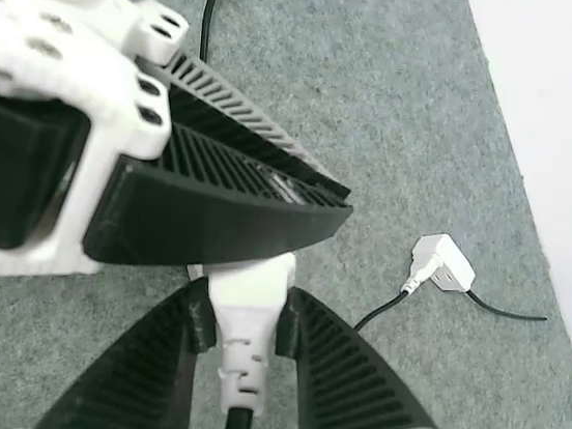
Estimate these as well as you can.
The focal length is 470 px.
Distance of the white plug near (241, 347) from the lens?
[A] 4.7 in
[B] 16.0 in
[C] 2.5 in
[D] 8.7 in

A

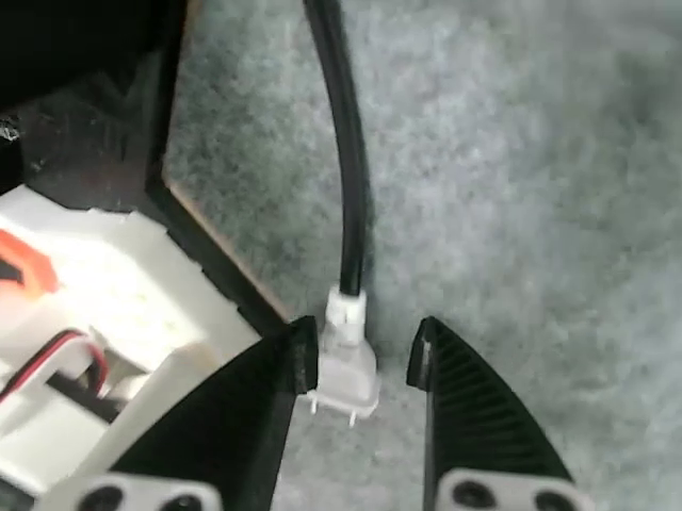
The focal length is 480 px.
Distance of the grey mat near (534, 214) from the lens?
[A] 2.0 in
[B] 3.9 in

B

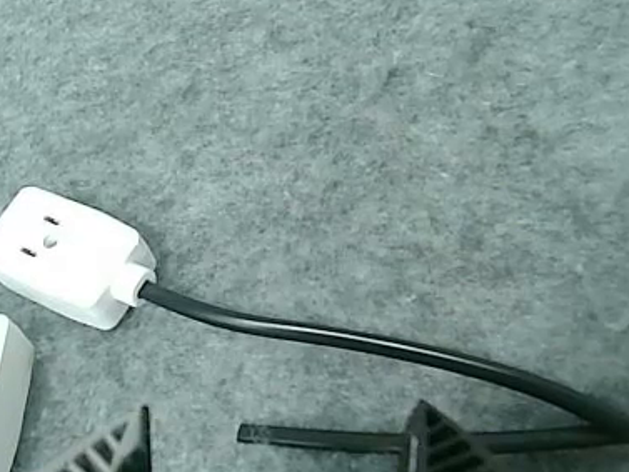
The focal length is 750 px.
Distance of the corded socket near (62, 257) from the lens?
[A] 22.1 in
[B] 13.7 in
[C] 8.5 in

C

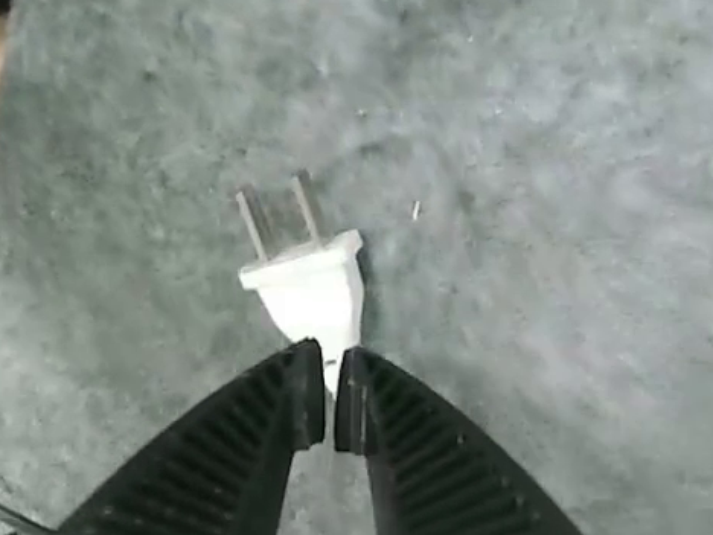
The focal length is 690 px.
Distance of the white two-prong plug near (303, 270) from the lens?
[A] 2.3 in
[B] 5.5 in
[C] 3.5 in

B

